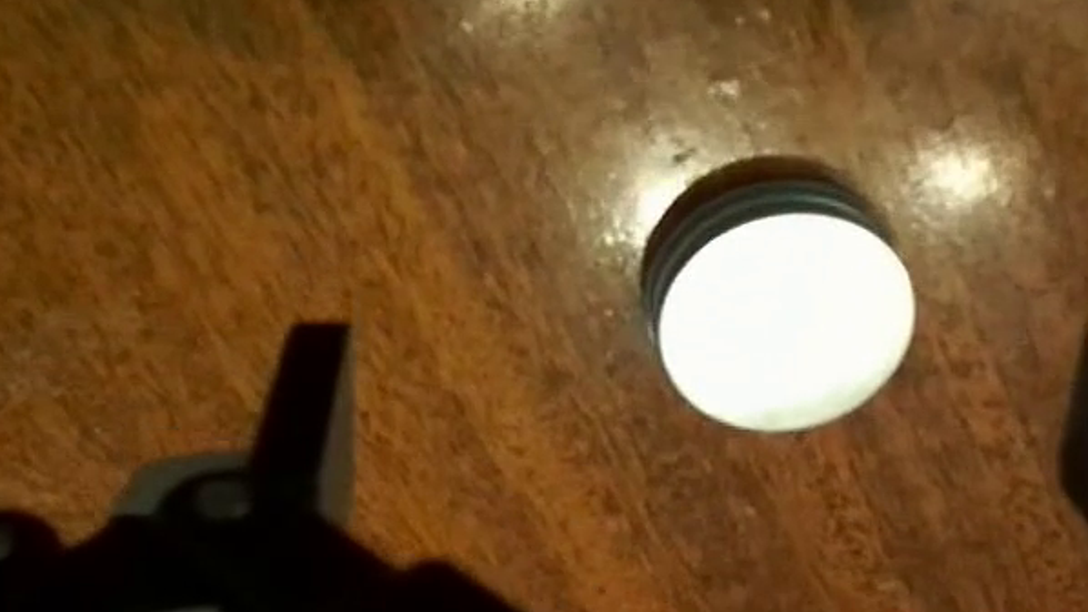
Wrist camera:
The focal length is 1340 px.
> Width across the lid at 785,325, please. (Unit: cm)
It measures about 4.1 centimetres.
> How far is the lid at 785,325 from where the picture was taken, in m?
0.216 metres.
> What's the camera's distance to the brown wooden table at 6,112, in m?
About 0.211 metres.
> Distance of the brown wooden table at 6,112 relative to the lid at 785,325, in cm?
~12.9 centimetres
